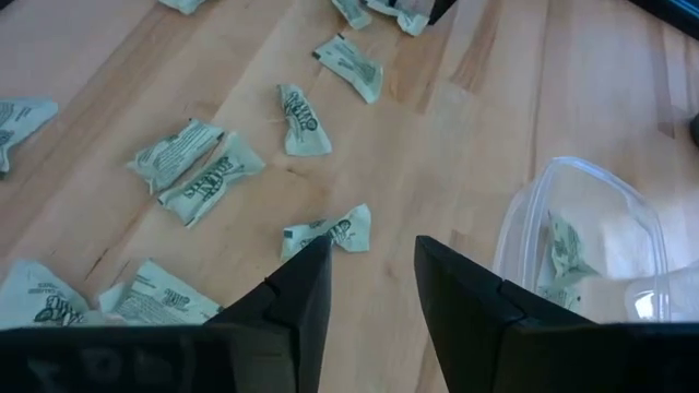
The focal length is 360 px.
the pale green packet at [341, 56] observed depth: 27 cm
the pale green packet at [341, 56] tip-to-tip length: 6 cm
